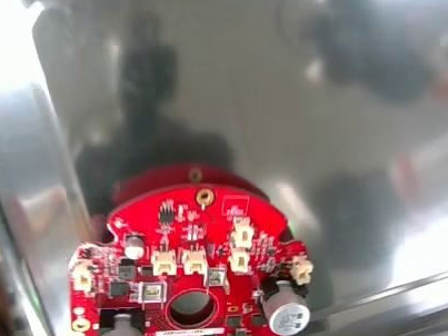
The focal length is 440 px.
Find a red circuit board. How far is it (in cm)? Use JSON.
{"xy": [206, 218], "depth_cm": 15.6}
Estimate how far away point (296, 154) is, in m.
0.174
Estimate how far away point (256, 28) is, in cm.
15.9
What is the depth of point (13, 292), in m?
0.164
